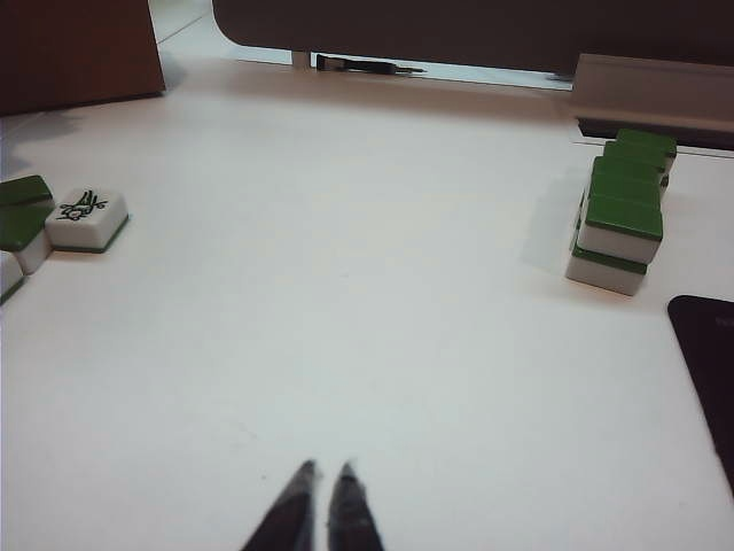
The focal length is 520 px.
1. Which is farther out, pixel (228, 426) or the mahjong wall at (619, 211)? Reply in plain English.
Between pixel (228, 426) and the mahjong wall at (619, 211), the object deeper in the scene is the mahjong wall at (619, 211).
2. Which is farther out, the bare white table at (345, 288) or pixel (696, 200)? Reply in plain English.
Between the bare white table at (345, 288) and pixel (696, 200), the object deeper in the scene is pixel (696, 200).
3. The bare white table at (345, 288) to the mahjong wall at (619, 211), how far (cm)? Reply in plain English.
A straight line from the bare white table at (345, 288) to the mahjong wall at (619, 211) would be 17.5 centimetres long.
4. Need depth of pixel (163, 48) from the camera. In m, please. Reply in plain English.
The range from the camera to pixel (163, 48) is 0.678 metres.
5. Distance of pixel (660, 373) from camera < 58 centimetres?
yes
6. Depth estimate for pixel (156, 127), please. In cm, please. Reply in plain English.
Measured from the camera, pixel (156, 127) is 48.7 centimetres away.
